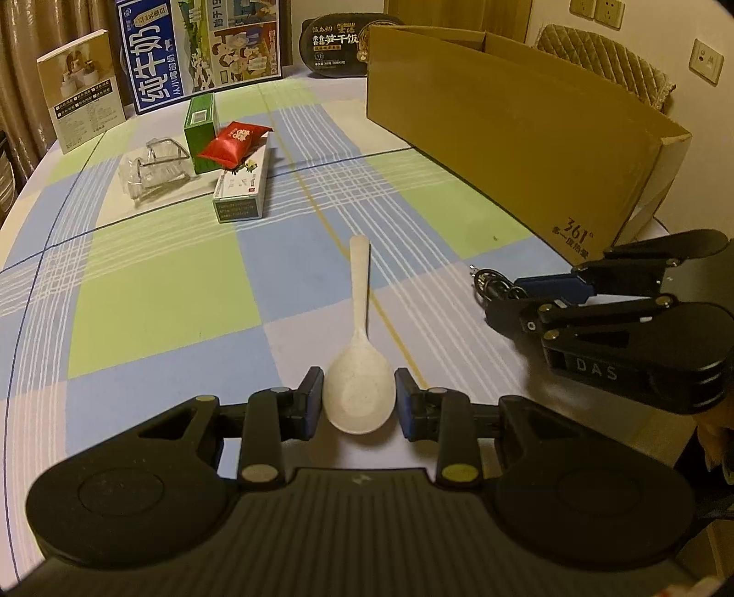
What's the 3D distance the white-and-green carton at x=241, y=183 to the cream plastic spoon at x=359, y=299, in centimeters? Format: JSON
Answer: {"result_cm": 14.2}
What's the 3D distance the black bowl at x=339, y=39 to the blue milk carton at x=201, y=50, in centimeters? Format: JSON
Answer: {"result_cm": 23.8}
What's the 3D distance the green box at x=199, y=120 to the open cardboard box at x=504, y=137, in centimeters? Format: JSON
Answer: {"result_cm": 27.9}
